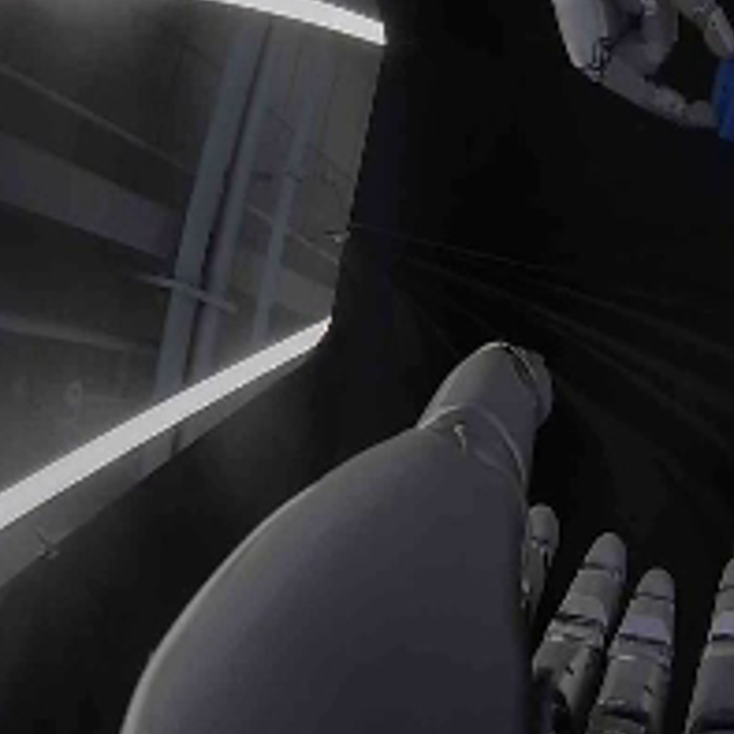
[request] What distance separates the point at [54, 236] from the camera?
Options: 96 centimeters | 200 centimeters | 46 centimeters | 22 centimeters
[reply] 200 centimeters
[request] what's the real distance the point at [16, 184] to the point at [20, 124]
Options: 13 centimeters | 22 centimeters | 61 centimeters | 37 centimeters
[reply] 22 centimeters
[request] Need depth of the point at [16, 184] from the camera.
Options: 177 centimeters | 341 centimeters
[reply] 177 centimeters
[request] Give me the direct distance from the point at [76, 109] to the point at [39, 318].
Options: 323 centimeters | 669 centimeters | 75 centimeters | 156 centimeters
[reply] 75 centimeters
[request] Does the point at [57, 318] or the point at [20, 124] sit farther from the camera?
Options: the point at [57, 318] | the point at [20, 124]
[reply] the point at [57, 318]
